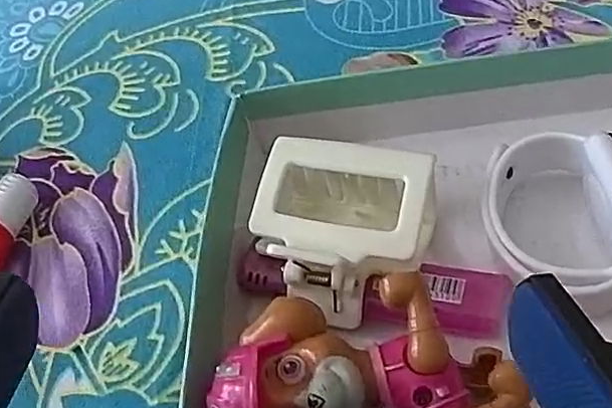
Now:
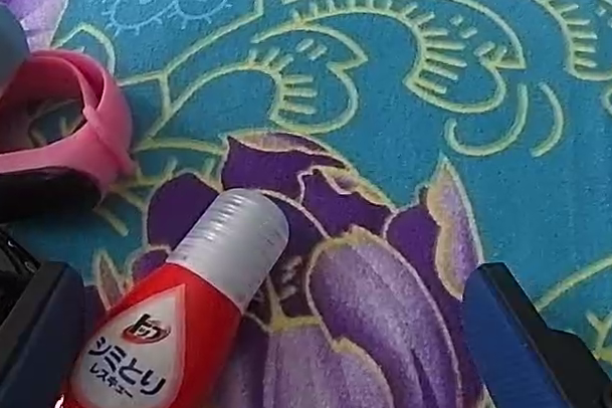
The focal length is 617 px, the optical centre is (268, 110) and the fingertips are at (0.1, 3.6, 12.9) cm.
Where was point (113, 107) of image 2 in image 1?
out of view
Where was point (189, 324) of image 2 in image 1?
out of view
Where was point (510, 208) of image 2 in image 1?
[156, 162]
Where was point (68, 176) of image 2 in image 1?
out of view
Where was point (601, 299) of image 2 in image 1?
[201, 201]
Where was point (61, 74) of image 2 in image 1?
out of view
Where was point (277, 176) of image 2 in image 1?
[41, 170]
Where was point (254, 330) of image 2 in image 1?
[23, 245]
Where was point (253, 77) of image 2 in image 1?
[32, 122]
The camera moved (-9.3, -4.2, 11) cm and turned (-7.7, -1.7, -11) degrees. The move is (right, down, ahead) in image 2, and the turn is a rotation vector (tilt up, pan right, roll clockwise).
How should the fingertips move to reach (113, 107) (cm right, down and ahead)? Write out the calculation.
In image 1: out of view, so can't triangulate
Depth ≈ 14.2 cm
Right of the camera = (x − centre x) × depth / focal length = (113 − 268) × 14.2 / 617 = -3.6 cm
Down from the camera = (y − centre y) × depth / focal length = (107 − 110) × 14.2 / 617 = -0.1 cm
From the fingertips = (right, down, depth) − fingertips = (-3.6, -0.1, 14.2) − (0.1, 3.6, 12.9) = (-3.7, -3.7, 1.3) cm
If I closed now, would that point be between the fingertips? no
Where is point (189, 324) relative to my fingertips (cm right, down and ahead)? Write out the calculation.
In image 1: out of view, so can't triangulate
Depth ≈ 11.0 cm
Right of the camera ≈ -1.5 cm
Down from the camera ≈ 4.0 cm
From the fingertips = (right, down, depth) − fingertips = (-1.5, 4.0, 11.0) − (0.1, 3.6, 12.9) = (-1.6, 0.4, -1.9) cm
If I closed now, would that point be between the fingertips? yes
